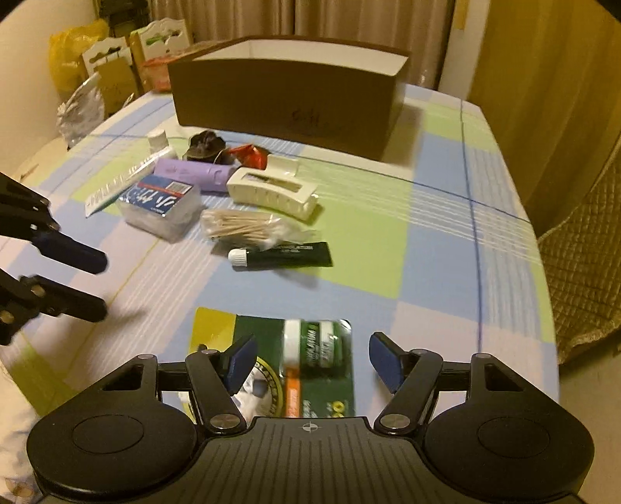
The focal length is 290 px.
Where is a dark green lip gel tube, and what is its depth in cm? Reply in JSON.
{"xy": [294, 254], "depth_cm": 23.3}
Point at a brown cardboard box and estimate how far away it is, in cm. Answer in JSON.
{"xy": [328, 93], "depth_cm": 29.7}
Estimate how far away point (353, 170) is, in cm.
32.8
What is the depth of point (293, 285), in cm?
22.6
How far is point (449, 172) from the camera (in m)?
0.342
